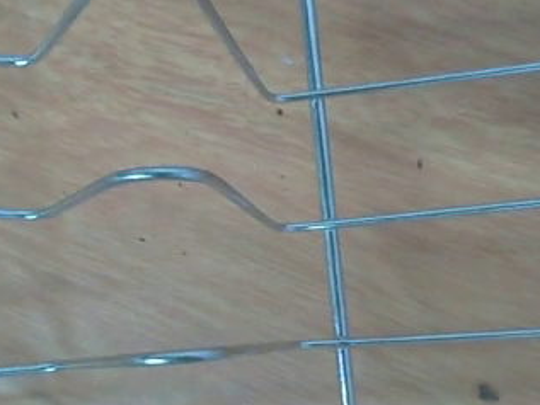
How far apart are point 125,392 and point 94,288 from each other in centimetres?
3.3

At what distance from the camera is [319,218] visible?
192 mm

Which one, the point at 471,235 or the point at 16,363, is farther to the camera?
the point at 16,363

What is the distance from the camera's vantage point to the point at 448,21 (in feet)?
0.604

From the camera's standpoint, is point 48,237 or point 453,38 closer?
point 453,38

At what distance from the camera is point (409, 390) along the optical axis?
18.9 centimetres

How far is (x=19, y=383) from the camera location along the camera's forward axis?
0.210 meters

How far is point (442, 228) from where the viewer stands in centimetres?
18.6

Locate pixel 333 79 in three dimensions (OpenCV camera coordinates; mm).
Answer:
(17, -34, 190)

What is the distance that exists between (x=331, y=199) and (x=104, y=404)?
9.5 centimetres

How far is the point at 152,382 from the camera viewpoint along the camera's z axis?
202mm

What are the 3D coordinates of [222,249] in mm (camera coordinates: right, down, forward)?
(-14, 14, 197)

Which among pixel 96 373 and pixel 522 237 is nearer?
pixel 522 237

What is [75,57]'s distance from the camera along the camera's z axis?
0.203m

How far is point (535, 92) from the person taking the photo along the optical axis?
0.593 feet

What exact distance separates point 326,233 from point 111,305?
69 millimetres

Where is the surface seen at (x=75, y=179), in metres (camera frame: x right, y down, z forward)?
(-0.060, -0.007, 0.204)

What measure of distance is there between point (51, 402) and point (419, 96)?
0.478 feet

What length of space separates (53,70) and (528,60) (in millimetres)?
137

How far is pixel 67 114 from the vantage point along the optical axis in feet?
0.669

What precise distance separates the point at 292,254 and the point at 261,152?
0.100ft
